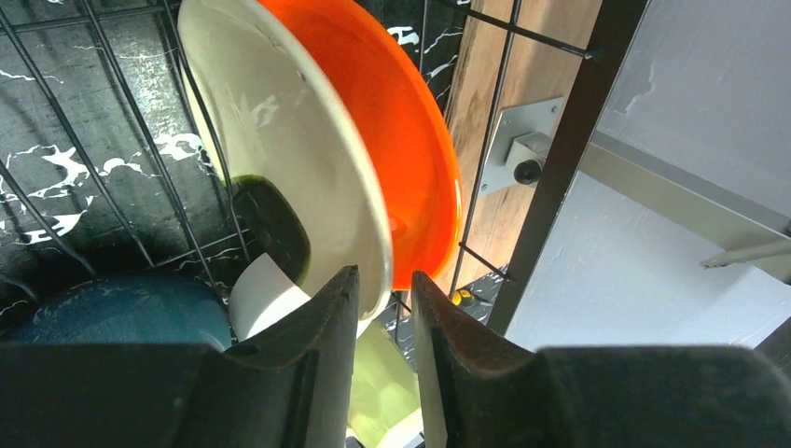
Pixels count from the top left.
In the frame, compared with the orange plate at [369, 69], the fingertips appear lower.
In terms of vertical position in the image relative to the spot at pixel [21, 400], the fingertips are further up.
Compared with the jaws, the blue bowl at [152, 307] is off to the left.
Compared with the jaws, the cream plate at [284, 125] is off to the left.
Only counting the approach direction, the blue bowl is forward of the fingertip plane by 2.1 cm.
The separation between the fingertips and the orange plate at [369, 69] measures 7.6 cm.
